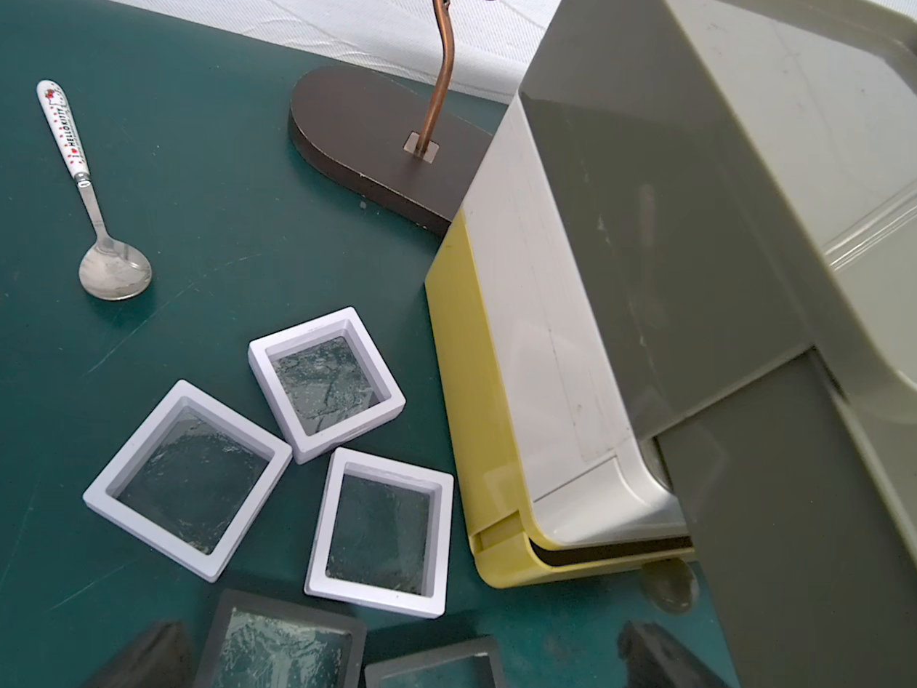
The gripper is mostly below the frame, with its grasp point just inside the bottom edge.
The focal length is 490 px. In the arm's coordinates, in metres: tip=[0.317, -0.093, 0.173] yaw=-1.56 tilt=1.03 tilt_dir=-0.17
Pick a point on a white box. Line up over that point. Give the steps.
White box: at (187, 400)
Spot straight below the gripper: (309, 671)
Gap right in the picture ~ -0.076 m
Gap up in the picture ~ 0.115 m
Picture right, in the arm's axes = (cos(yaw), sin(yaw)) = (cos(-1.56), sin(-1.56)) = (0.011, -1.000)
Picture up, in the arm's axes = (-sin(yaw), cos(yaw)) = (1.000, 0.011)
Move = gap right * picture right + gap up * picture up = -0.076 * (0.011, -1.000) + 0.115 * (1.000, 0.011) = (0.114, 0.077) m
Target = tip + move = (0.317, -0.093) + (0.114, 0.077) = (0.431, -0.016) m
Distance to move = sqrt(0.114**2 + 0.077**2) = 0.138 m
Lined up already (within 0.02 m)? 0.138 >= 0.02, so no
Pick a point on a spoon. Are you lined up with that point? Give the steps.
Spoon: at (115, 270)
Spot straight below the gripper: (309, 671)
Gap right in the picture ~ -0.128 m
Gap up in the picture ~ 0.182 m
Picture right, in the arm's axes = (cos(yaw), sin(yaw)) = (cos(-1.56), sin(-1.56)) = (0.011, -1.000)
Picture up, in the arm's axes = (-sin(yaw), cos(yaw)) = (1.000, 0.011)
Move = gap right * picture right + gap up * picture up = -0.128 * (0.011, -1.000) + 0.182 * (1.000, 0.011) = (0.181, 0.130) m
Target = tip + move = (0.317, -0.093) + (0.181, 0.130) = (0.498, 0.037) m
Distance to move = sqrt(0.181**2 + 0.130**2) = 0.223 m
Lined up (within 0.02 m)? 0.223 >= 0.02, so no
